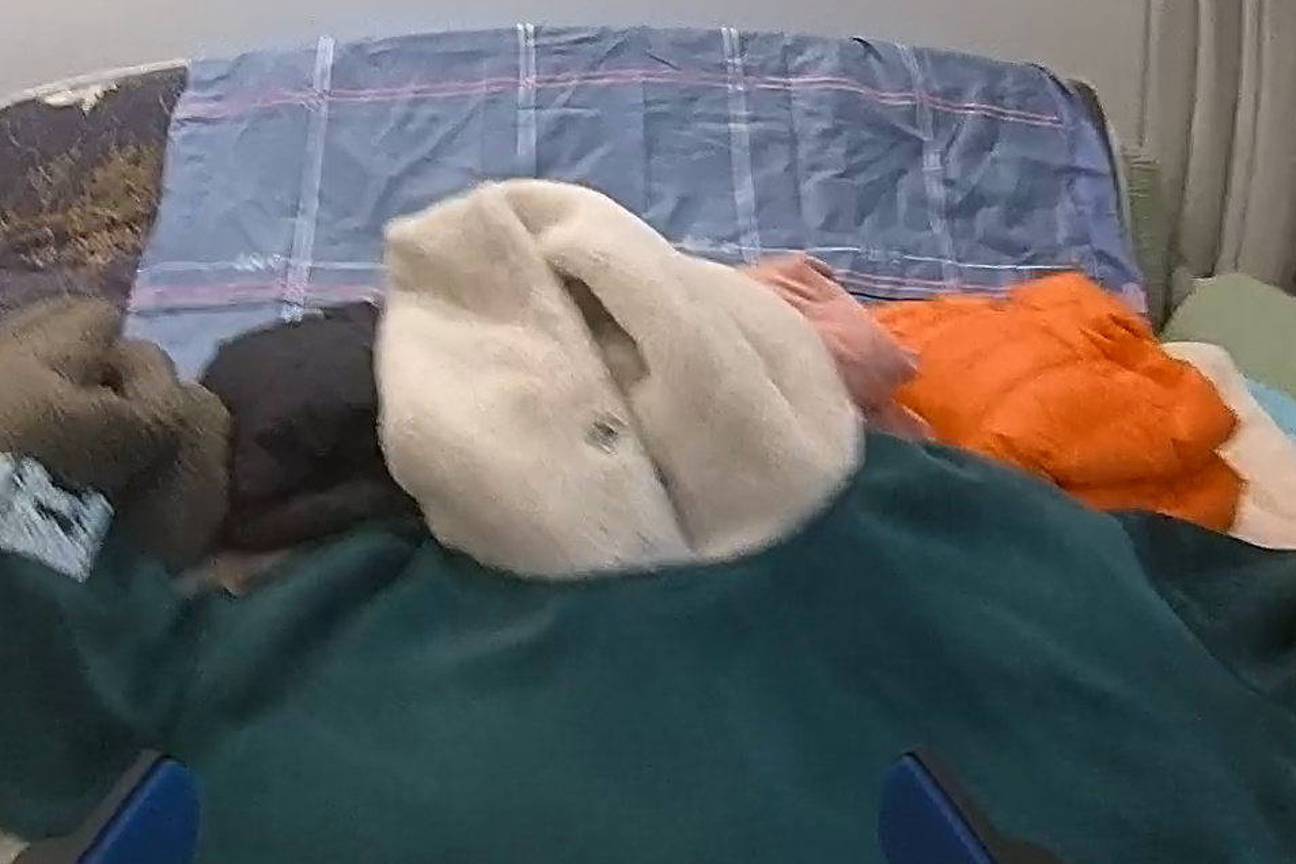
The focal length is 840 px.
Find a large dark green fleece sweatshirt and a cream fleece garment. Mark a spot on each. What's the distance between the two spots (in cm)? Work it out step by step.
Large dark green fleece sweatshirt: at (602, 811), depth: about 29.9 cm
Cream fleece garment: at (602, 389), depth: about 41.9 cm
Offset in the image plane: about 17.6 cm
Depth offset = 41.9 - 29.9 = 12.0 cm
Distance = sqrt(offset in the image plane^2 + depth offset^2) = sqrt(17.6^2 + 12.0^2) = 21.3 cm
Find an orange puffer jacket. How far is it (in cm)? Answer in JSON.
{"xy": [1061, 389], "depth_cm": 44.1}
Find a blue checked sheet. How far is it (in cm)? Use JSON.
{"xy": [643, 156], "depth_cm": 110.9}
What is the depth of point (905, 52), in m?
1.11
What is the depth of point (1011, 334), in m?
0.52
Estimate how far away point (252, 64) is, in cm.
112.1
